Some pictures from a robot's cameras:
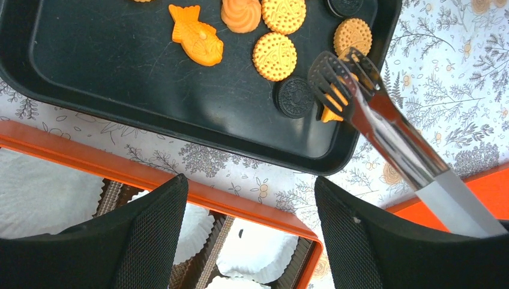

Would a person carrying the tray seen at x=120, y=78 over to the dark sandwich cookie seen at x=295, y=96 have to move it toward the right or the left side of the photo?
right

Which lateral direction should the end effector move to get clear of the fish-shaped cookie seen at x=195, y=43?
right

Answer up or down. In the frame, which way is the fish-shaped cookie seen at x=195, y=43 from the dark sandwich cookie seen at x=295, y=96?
up

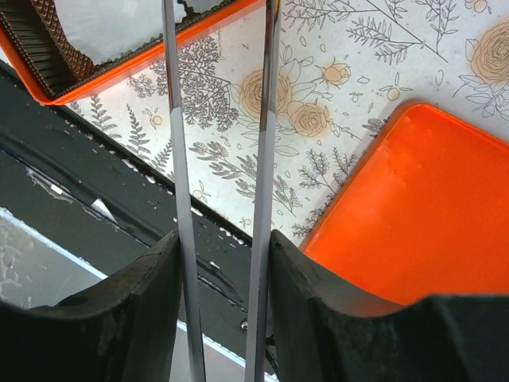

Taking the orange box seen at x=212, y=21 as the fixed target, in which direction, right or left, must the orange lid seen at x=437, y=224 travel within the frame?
left

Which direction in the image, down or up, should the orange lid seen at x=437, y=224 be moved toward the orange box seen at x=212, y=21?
up

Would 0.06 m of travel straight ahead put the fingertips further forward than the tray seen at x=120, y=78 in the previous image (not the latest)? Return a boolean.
false

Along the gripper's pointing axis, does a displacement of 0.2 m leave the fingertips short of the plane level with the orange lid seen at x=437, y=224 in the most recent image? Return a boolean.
false

